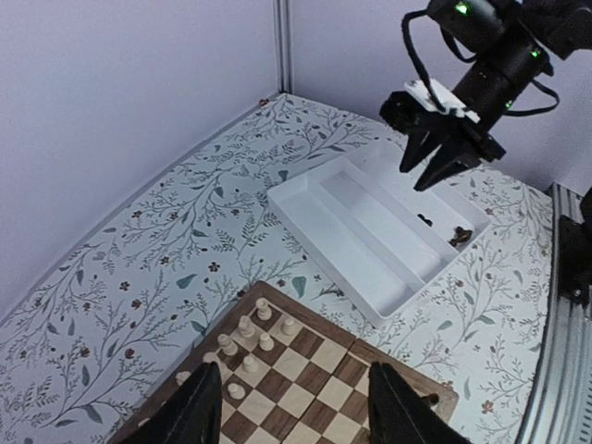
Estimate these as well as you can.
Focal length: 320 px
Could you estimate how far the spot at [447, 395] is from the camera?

11.2 inches

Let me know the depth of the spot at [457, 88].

10.9 inches

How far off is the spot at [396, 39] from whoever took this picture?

22.6 inches

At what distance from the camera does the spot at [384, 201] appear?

19.5 inches

